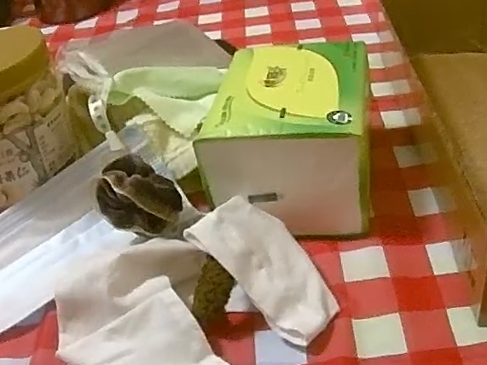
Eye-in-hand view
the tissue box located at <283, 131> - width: 3.9 in.
